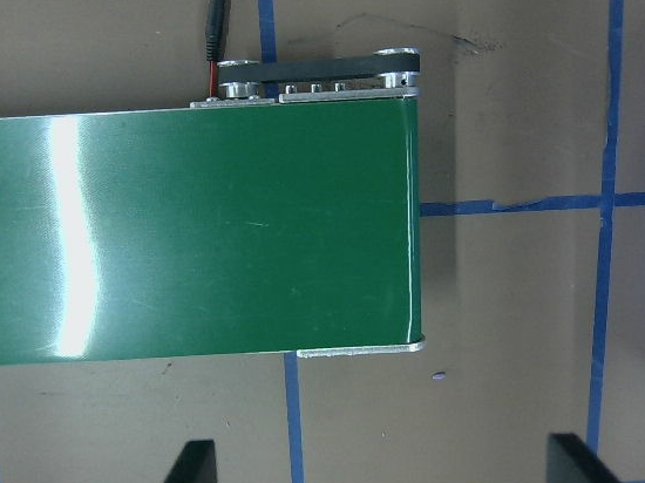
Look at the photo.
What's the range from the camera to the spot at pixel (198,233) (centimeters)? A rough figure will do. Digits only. 33
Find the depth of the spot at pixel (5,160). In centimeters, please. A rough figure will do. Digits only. 32
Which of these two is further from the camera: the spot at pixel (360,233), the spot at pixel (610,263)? spot at pixel (610,263)
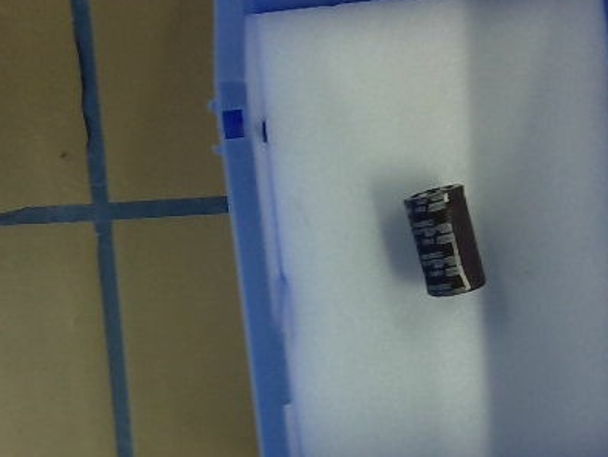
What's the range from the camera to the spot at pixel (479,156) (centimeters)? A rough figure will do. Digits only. 39
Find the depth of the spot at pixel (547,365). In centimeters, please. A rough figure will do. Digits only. 40
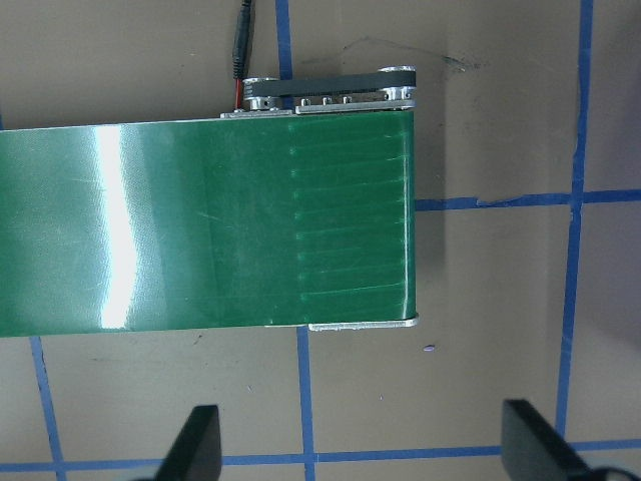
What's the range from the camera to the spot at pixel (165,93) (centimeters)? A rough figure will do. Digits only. 37
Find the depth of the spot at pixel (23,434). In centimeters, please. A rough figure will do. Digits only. 44
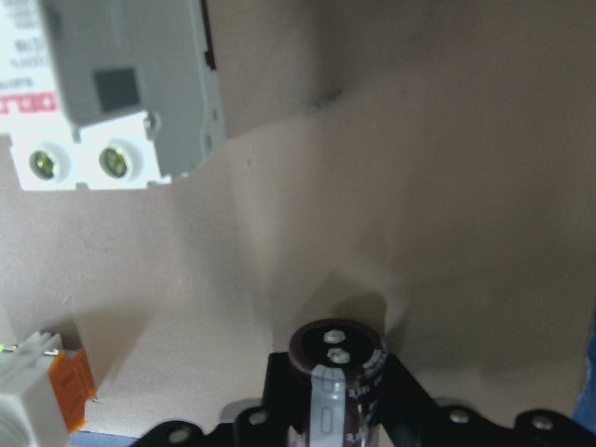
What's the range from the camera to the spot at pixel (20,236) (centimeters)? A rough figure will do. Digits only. 16
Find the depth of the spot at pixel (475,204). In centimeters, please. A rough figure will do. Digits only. 13
